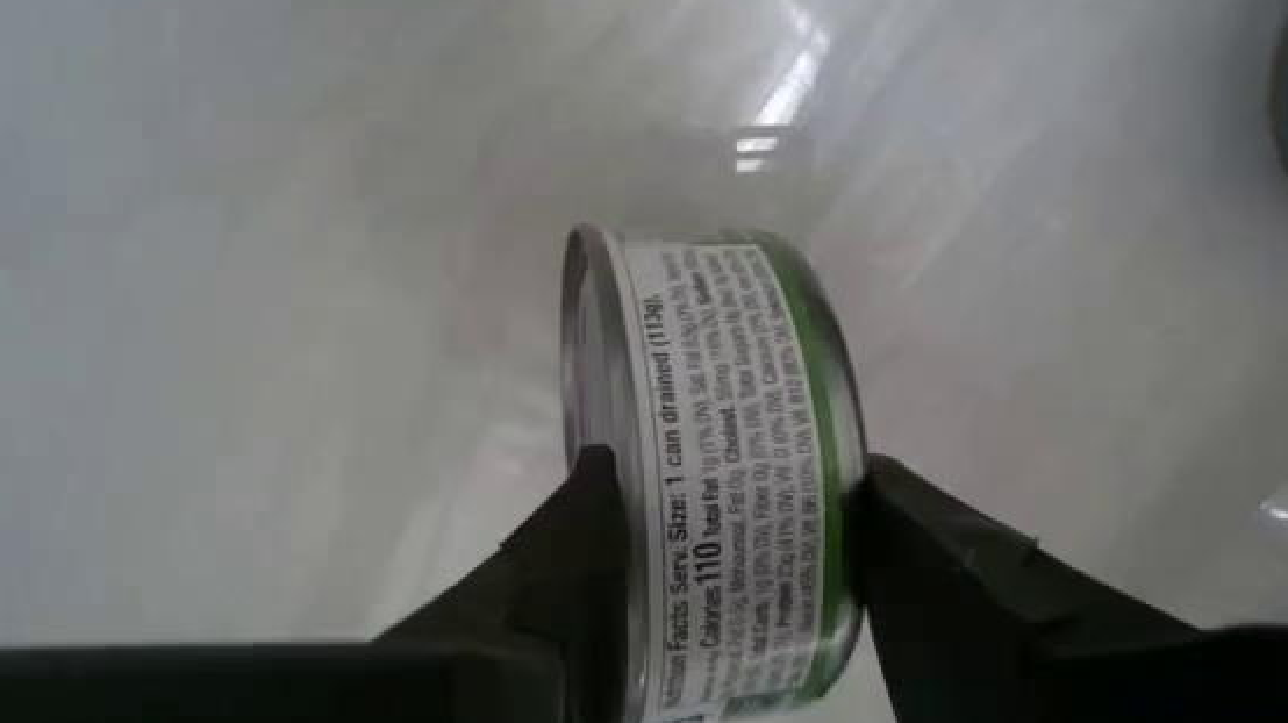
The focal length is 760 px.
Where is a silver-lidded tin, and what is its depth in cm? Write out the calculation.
Location: (705, 354)
Edge pixels: (686, 240), (752, 714)
Apparent span = √((752 - 686)² + (714 - 240)²) = 479 px
Physical span ≈ 6.7 cm
Depth = focal length · physical span / apparent span = 760 · 6.7 / 479 = 10.6 cm
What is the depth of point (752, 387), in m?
0.10
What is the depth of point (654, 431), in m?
0.09
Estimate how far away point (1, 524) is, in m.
0.17
